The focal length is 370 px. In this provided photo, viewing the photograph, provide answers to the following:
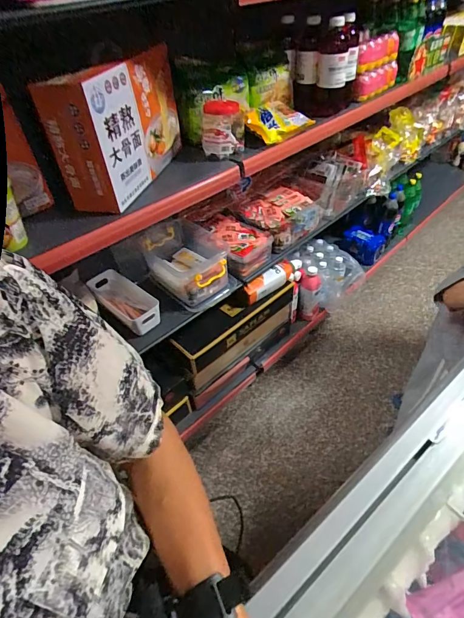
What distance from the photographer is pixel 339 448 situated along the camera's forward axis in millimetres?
1344

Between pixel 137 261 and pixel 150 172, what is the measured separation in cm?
40.0

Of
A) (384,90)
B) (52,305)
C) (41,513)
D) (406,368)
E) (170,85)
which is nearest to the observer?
(41,513)

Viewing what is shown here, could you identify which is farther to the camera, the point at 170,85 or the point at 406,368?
the point at 406,368

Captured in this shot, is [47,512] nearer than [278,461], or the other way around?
[47,512]

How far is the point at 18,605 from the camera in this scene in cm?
18.7

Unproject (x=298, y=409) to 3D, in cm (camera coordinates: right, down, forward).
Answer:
(26.3, 39.7, 147.1)

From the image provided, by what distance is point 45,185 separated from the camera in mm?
776

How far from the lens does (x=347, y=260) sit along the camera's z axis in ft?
5.217

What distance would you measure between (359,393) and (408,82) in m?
1.134

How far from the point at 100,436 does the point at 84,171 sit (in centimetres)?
58.0

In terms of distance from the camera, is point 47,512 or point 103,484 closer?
point 47,512

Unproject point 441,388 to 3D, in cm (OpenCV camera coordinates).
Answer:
(28.3, 10.7, 50.2)

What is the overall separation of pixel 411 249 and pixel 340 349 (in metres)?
0.899

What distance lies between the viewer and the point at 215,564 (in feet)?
1.046

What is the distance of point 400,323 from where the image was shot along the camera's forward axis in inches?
68.09

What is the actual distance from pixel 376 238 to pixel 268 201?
74.8cm

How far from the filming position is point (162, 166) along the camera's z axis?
2.917ft

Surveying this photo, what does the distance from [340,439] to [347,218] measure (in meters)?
1.097

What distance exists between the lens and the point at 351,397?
149.3 centimetres

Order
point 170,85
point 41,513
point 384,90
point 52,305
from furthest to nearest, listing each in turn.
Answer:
1. point 384,90
2. point 170,85
3. point 52,305
4. point 41,513

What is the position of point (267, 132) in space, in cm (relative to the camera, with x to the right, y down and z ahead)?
(8.9, -44.0, 92.7)

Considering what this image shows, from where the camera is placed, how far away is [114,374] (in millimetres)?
274
